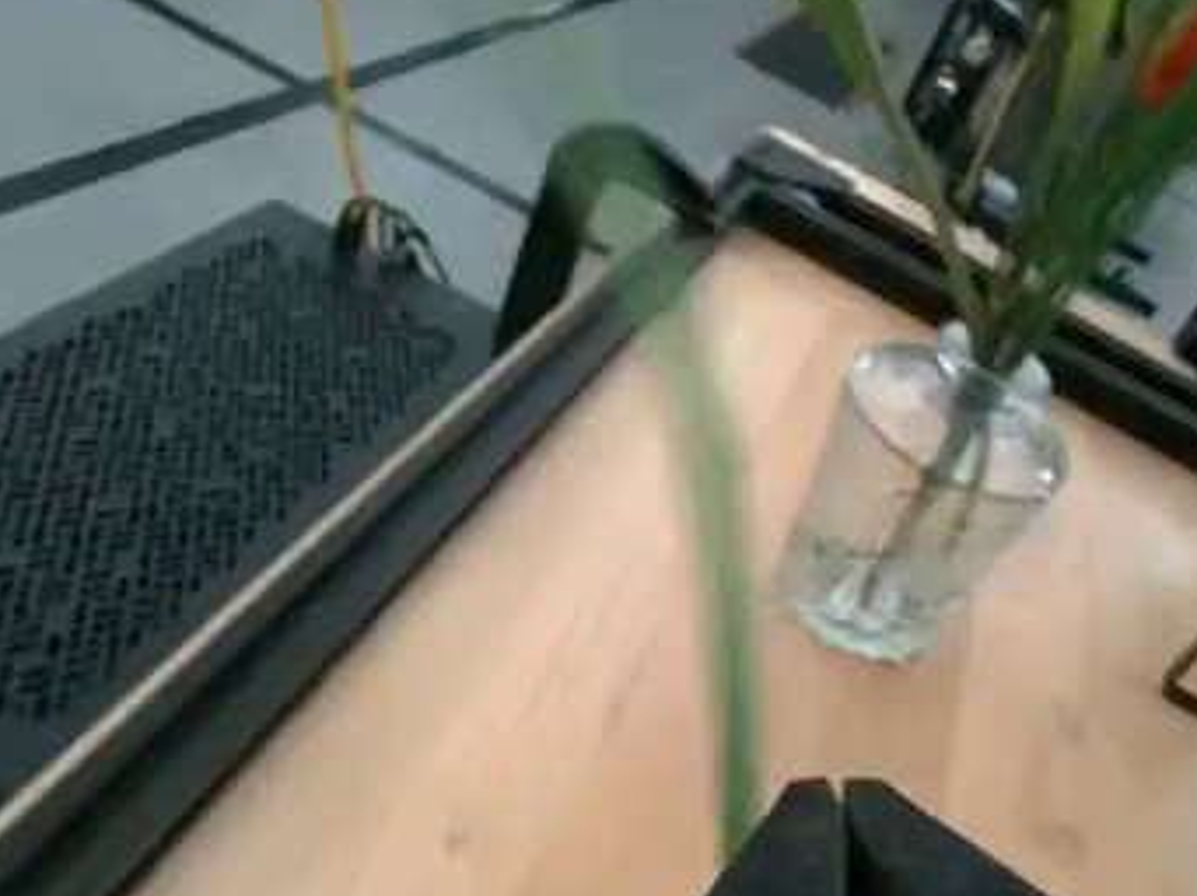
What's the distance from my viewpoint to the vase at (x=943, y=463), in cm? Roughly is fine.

That's 32 cm.

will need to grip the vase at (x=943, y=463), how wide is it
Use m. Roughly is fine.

Maybe 0.06 m.

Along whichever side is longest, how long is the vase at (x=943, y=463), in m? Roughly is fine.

0.10 m, roughly.

